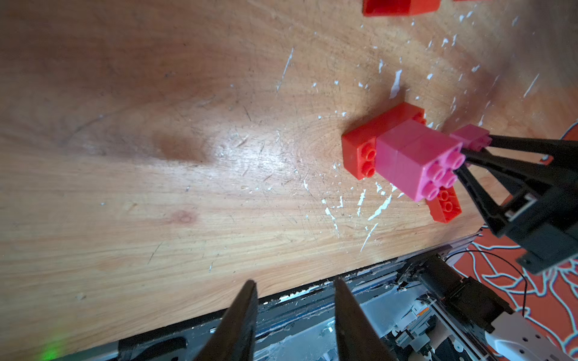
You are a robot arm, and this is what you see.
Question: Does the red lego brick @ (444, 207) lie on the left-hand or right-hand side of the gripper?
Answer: right

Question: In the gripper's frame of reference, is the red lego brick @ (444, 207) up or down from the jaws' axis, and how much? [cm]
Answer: down by 7.0 centimeters

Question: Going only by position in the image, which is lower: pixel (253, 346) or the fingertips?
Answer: pixel (253, 346)

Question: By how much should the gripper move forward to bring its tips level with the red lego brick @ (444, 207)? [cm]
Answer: 16.0 centimeters

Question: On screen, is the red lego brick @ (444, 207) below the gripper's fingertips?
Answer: no

